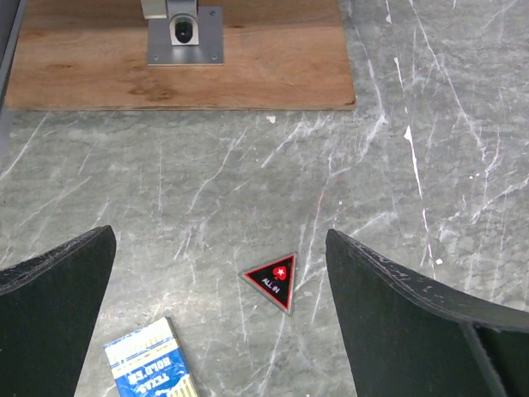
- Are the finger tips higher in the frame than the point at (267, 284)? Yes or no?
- Yes
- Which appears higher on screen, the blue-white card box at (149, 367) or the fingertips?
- The fingertips
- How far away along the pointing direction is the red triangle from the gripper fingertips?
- About 99 millimetres
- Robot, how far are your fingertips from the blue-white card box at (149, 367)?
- About 260 millimetres
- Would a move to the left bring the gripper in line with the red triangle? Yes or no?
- No
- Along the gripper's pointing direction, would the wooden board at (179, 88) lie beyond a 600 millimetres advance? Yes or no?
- No
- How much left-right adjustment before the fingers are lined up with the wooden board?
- 65 millimetres left
